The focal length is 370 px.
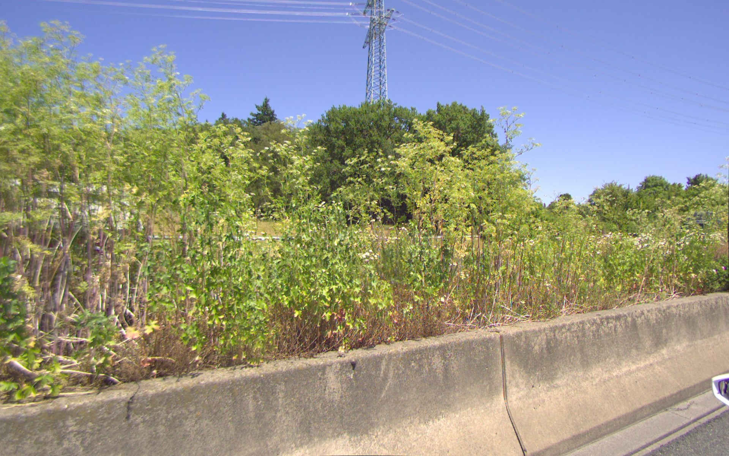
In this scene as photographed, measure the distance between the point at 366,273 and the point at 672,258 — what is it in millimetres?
4543

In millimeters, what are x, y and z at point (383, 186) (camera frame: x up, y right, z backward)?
(351, 130, -3083)

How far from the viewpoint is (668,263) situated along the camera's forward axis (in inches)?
185

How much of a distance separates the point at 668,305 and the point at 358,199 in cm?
345

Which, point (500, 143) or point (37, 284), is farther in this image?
point (500, 143)

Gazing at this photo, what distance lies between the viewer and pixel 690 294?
4438mm

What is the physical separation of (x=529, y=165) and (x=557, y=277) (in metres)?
1.30

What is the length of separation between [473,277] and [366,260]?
3.53 feet

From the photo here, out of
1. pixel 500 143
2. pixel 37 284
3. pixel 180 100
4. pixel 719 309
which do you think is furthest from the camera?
pixel 719 309

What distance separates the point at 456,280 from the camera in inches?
143

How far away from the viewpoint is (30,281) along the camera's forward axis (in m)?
2.28

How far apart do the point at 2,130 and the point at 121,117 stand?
0.51 meters

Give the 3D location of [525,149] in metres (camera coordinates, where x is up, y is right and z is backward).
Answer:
(0.70, 1.43, -3.37)

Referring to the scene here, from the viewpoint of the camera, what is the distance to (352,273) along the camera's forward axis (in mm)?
3265

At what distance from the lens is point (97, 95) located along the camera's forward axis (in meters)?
2.45

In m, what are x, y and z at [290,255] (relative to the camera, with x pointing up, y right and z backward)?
(-0.14, -0.45, -2.21)

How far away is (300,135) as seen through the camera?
3.01 m

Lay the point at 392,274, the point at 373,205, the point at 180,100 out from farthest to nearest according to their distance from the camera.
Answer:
the point at 373,205 > the point at 392,274 > the point at 180,100

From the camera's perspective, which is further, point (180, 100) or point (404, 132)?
point (404, 132)

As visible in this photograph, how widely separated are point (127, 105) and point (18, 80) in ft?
1.99

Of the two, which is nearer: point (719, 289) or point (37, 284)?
point (37, 284)

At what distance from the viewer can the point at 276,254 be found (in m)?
2.20

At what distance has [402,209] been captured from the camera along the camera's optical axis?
308 centimetres
